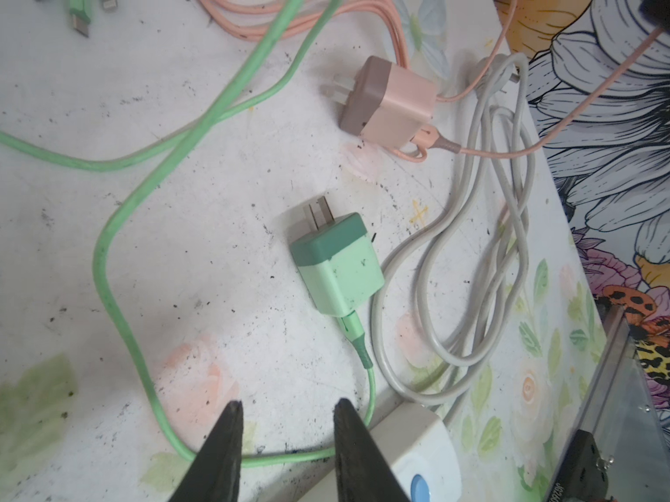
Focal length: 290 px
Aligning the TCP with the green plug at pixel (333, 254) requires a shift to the right.
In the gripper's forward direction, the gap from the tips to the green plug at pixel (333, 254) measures 8 cm.
